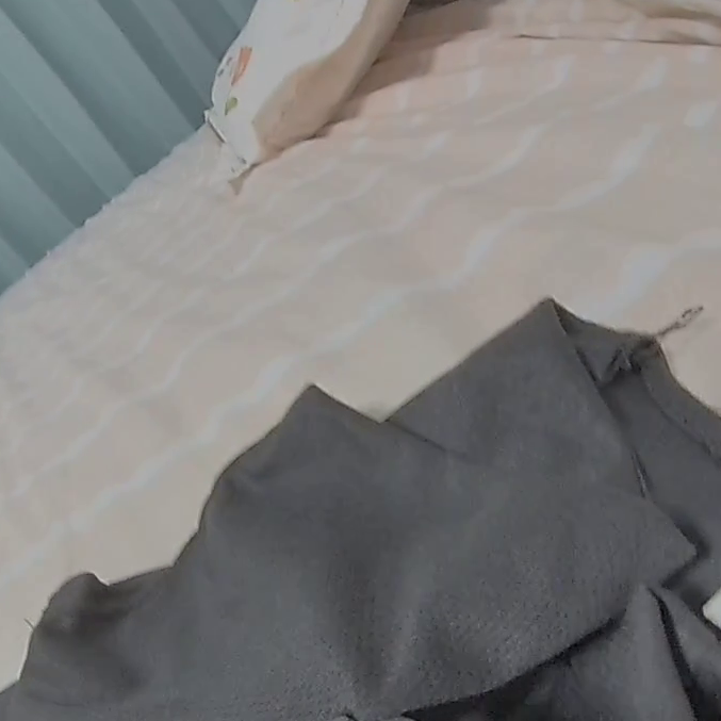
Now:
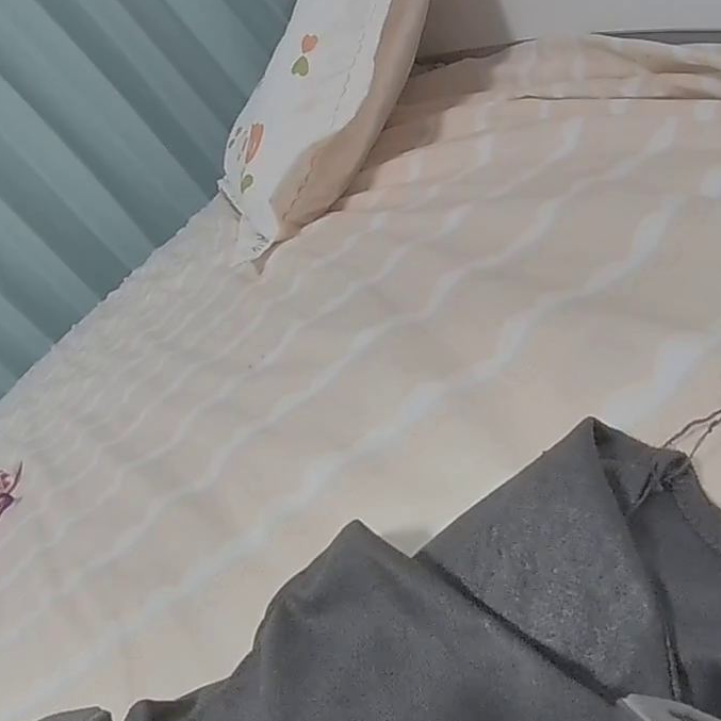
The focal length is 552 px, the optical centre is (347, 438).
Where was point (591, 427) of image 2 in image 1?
[555, 308]
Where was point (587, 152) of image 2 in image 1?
[575, 87]
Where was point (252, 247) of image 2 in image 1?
[231, 169]
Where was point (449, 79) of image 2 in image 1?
[446, 17]
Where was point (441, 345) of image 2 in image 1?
[410, 254]
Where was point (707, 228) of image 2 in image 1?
[686, 154]
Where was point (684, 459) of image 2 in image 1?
[653, 342]
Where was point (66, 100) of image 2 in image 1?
[57, 25]
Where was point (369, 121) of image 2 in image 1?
[359, 50]
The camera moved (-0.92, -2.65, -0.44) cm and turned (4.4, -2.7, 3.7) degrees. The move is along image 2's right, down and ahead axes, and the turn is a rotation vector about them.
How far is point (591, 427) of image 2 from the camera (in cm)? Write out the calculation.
Match in image 1: (555, 308)
Lens distortion: too large to triangulate
Depth by eye ≈ 17.7 cm
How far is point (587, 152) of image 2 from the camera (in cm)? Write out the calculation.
Match in image 1: (575, 87)
Lens distortion: too large to triangulate
Depth by eye ≈ 32.6 cm
